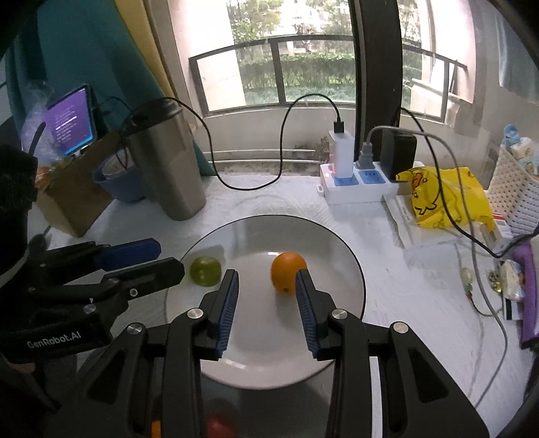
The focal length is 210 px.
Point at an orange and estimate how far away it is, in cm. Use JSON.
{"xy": [288, 273], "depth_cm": 16.8}
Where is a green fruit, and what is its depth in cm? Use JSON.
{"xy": [205, 271], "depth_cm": 18.7}
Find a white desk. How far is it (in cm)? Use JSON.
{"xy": [387, 276], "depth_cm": 18.0}
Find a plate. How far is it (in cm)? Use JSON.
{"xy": [343, 256], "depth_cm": 18.0}
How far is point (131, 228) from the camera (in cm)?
29.7
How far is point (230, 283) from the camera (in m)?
0.103
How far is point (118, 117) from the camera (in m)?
0.375
